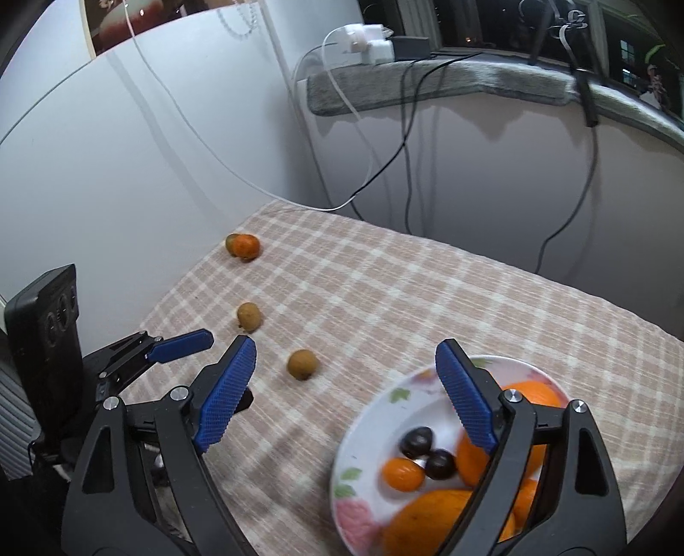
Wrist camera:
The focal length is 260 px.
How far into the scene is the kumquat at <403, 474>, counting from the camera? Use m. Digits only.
0.127
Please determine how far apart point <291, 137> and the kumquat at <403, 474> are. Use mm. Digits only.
538
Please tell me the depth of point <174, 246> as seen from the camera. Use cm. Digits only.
35.3
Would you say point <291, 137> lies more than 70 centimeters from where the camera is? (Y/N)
N
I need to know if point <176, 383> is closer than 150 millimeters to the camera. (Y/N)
N
